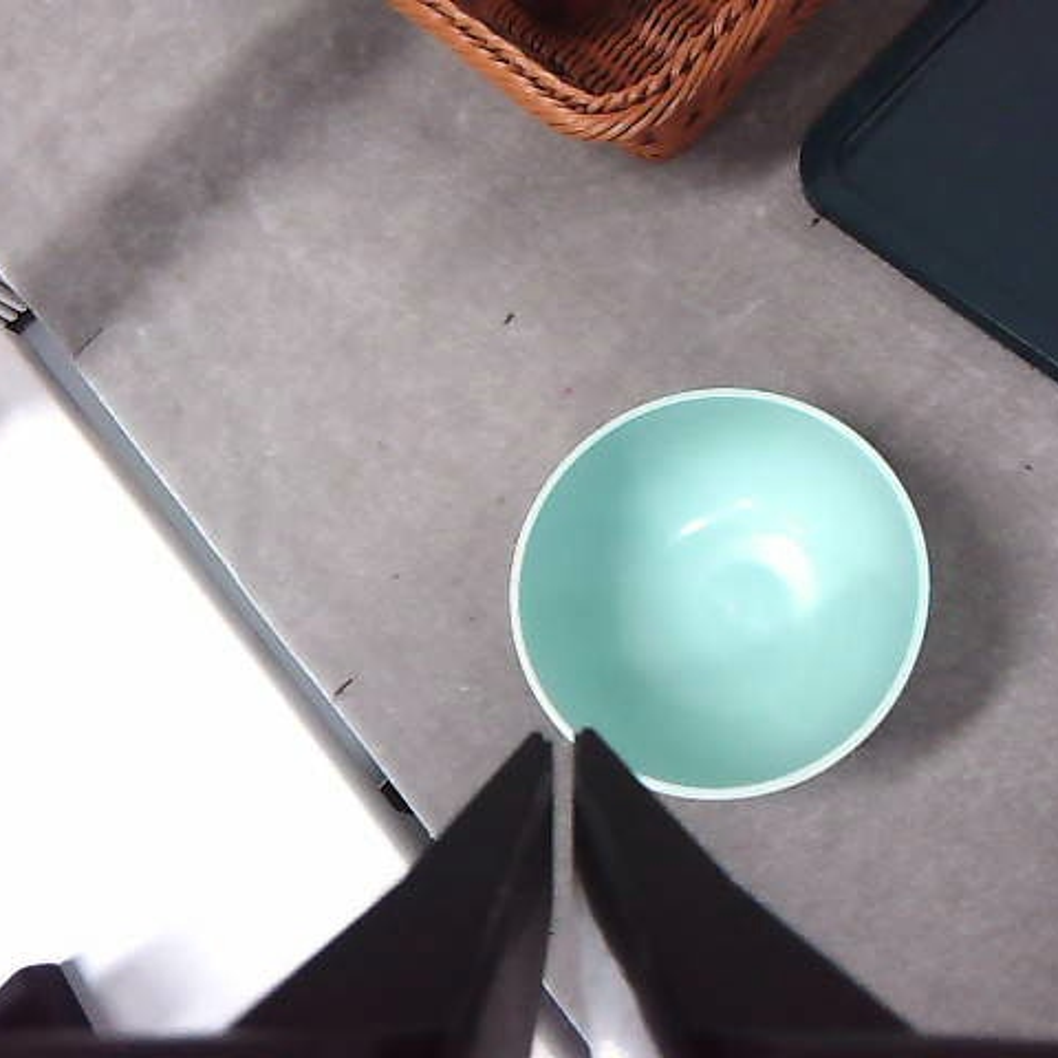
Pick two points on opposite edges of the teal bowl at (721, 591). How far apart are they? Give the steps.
Real size ≈ 11.3 cm
Edge pixels: (547, 483), (899, 698)
Size in the image = √((899 − 547)² + (698 − 483)²) = 412 px
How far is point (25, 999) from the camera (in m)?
0.356
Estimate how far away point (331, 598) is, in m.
0.384
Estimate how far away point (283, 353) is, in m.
0.428
